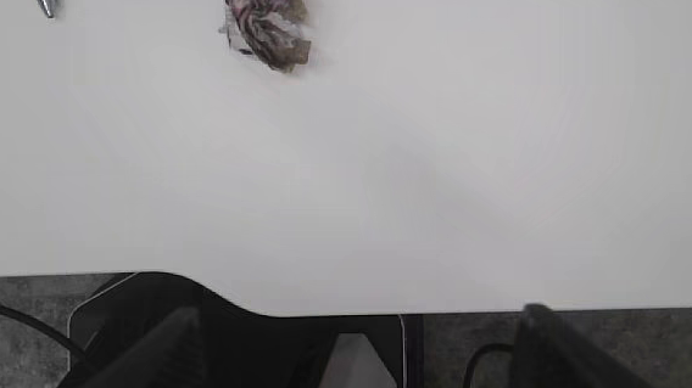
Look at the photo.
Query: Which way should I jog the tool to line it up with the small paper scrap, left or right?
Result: Left.
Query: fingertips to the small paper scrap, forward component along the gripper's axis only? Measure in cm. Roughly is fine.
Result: 18 cm.
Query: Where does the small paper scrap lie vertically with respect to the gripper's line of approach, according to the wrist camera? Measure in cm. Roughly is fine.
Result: Up 4 cm.
